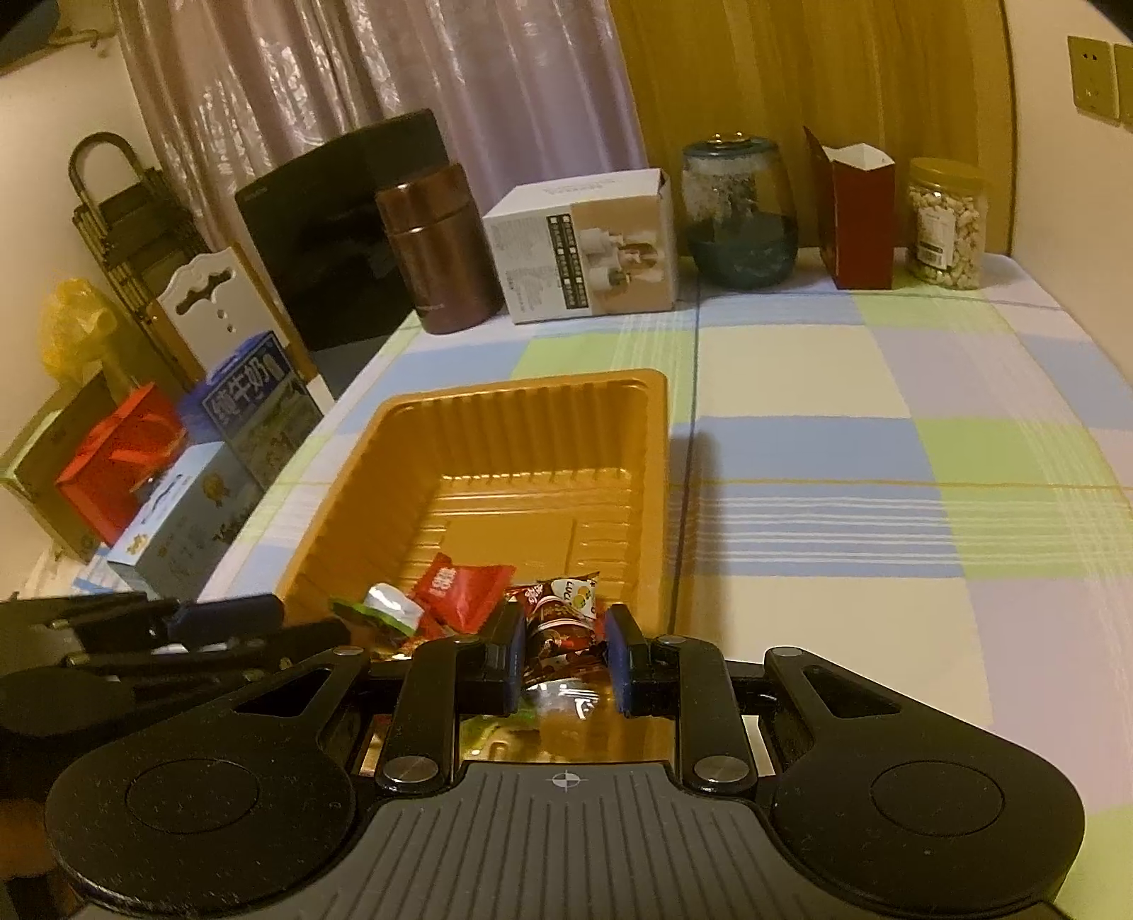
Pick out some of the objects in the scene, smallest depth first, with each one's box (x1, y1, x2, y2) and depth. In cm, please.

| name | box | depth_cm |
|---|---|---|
| red candy packet | [410, 553, 515, 634] | 28.9 |
| orange plastic bin | [279, 369, 668, 635] | 38.7 |
| clear nut jar | [907, 158, 987, 289] | 38.8 |
| dark red box | [804, 129, 896, 289] | 41.3 |
| blue glass jar | [682, 134, 798, 289] | 48.0 |
| white cardboard box | [484, 168, 678, 323] | 49.6 |
| brown metal canister | [376, 163, 503, 334] | 53.5 |
| blue milk carton box | [107, 442, 263, 600] | 68.4 |
| black monitor | [235, 110, 449, 351] | 76.1 |
| blue milk carton box | [178, 332, 322, 489] | 82.7 |

